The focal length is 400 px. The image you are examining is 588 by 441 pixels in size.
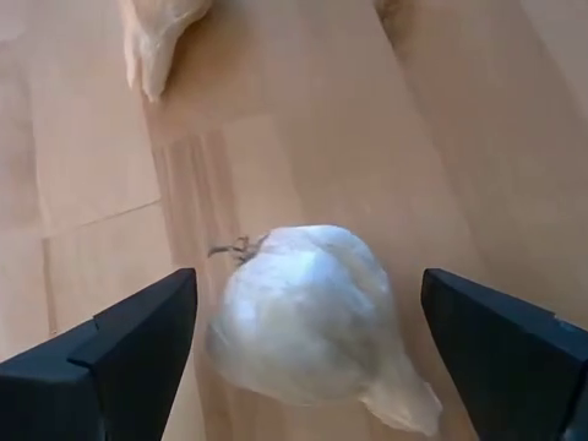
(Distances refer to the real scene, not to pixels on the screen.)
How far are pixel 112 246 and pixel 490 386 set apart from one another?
118mm

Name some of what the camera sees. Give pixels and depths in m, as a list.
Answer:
- whitish garlic bulb (301,325): 0.087 m

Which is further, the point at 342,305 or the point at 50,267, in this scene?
the point at 50,267

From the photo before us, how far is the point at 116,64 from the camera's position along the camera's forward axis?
156mm

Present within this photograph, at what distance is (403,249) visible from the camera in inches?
4.78

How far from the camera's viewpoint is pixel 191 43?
0.154 m

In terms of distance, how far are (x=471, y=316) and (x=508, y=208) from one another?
1.86 inches

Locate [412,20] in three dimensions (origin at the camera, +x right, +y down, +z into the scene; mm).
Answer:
(42, -72, 145)

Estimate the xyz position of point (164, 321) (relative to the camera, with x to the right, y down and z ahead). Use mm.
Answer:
(-27, 21, 82)

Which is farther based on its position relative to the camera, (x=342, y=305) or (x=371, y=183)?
(x=371, y=183)

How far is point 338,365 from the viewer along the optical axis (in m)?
0.090

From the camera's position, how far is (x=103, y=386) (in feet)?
0.196

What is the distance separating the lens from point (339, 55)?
5.67 inches

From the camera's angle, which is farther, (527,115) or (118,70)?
(118,70)

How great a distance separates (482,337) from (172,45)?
13.7cm

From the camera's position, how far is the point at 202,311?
0.123 m

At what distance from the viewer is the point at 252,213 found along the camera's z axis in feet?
0.428

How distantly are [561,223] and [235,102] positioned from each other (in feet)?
0.364
